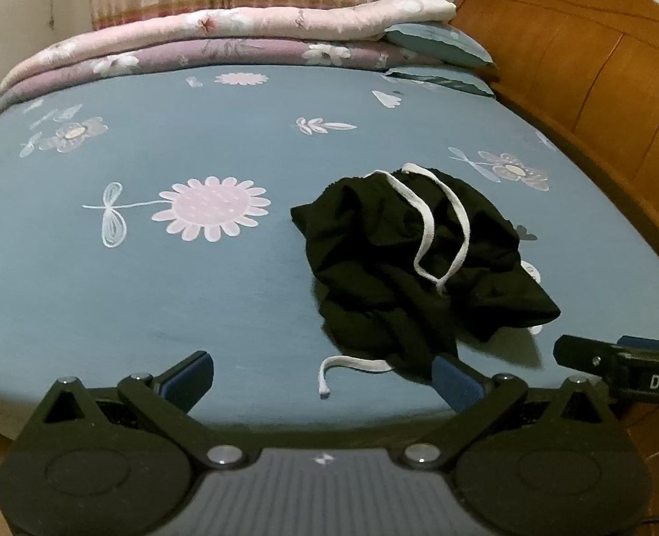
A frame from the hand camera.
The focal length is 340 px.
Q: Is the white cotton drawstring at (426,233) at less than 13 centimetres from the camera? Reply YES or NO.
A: NO
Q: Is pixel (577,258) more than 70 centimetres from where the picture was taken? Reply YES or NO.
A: NO
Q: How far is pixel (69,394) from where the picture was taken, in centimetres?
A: 7.0 centimetres
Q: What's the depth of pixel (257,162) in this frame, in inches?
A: 18.6 inches
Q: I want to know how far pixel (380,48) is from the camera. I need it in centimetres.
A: 99.5 centimetres
